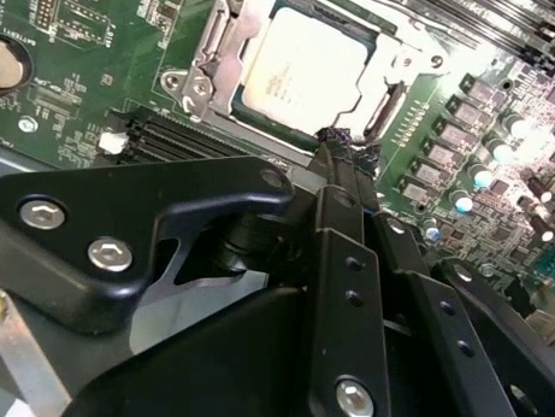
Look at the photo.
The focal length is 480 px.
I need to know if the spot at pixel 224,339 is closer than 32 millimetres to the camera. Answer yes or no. no
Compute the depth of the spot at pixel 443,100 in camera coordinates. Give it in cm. approximately 19.7 centimetres
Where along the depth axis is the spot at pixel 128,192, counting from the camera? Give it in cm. approximately 8.7 centimetres
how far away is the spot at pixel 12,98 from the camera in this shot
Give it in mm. approximately 211 millimetres
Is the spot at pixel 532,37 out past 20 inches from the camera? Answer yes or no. no
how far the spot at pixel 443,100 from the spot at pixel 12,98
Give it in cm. approximately 18.5 centimetres
